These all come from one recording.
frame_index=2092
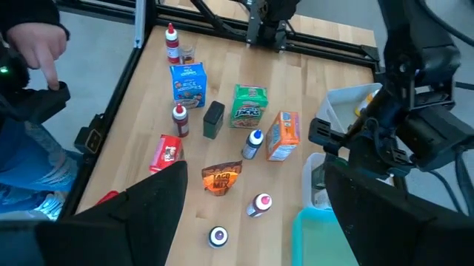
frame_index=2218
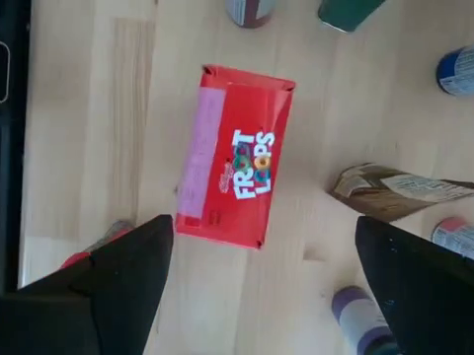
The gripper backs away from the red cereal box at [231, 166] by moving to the right.
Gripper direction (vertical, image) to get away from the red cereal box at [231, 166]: down.
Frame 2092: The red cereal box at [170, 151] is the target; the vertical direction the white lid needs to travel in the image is up.
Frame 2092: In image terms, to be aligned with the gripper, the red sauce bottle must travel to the right.
